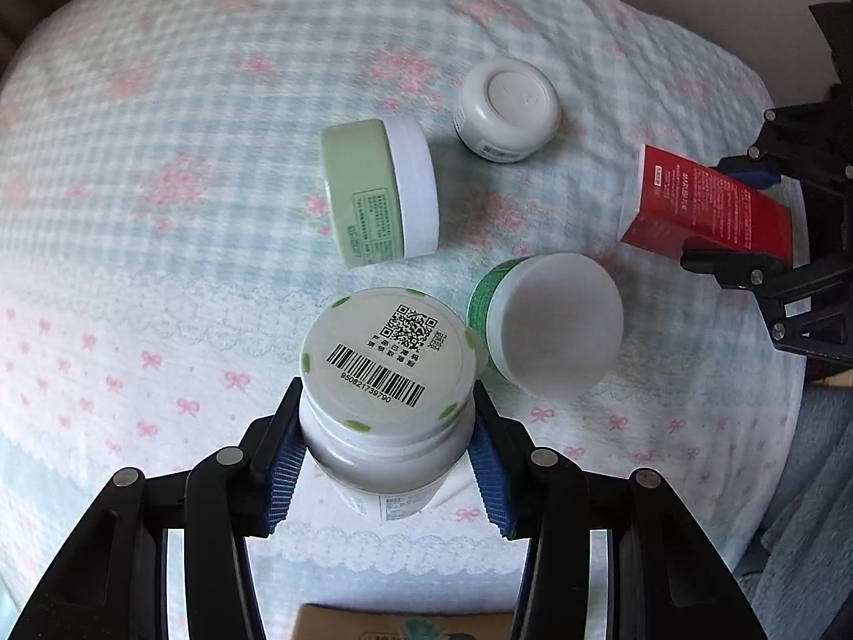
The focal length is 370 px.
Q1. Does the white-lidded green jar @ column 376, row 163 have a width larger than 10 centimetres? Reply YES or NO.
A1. NO

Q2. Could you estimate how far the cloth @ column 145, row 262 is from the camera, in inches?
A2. Estimated at 8.4 inches.

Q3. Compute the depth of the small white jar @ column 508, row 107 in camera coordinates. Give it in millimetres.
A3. The depth is 180 millimetres.

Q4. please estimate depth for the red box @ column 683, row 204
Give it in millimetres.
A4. It's about 160 millimetres away.

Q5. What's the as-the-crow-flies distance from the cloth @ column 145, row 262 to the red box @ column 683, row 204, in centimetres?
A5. approx 35.0 centimetres

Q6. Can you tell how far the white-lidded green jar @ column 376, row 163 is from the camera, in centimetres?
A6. 15.5 centimetres, roughly.

